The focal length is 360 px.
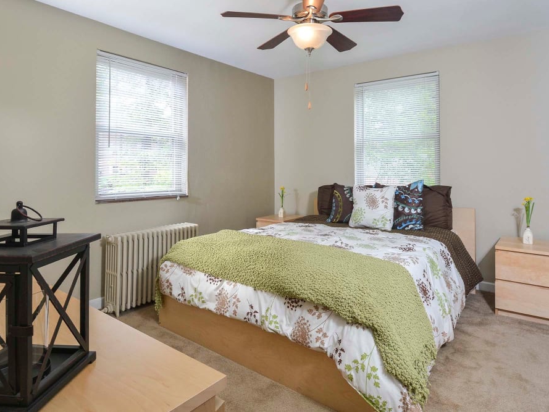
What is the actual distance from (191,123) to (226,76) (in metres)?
0.84

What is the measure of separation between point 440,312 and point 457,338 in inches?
23.0

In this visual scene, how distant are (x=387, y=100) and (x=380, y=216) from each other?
1.51m

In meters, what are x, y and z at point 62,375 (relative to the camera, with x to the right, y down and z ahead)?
(-0.40, 0.32, 0.67)

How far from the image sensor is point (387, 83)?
3.99 meters

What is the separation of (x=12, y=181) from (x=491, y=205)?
13.6 feet

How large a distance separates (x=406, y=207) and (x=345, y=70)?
6.33ft

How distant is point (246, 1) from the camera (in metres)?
2.67

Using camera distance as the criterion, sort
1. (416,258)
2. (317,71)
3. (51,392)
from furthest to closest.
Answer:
(317,71)
(416,258)
(51,392)

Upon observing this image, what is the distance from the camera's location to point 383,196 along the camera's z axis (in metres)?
3.37

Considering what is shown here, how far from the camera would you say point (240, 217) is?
14.8 ft

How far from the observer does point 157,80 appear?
353 cm

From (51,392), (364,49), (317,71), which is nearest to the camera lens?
(51,392)

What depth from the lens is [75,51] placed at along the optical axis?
2916 mm

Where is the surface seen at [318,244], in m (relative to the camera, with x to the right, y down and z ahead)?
(0.31, 0.27, 2.49)

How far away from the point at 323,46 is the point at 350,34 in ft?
1.31

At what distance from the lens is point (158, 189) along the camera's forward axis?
11.7 ft

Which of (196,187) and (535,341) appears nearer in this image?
(535,341)

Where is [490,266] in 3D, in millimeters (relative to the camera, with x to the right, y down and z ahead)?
(2167, 607, 3549)

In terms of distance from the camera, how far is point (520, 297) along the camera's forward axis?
285 cm

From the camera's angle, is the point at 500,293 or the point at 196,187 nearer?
the point at 500,293

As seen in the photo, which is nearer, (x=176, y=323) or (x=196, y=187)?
(x=176, y=323)

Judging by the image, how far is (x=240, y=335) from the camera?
218cm
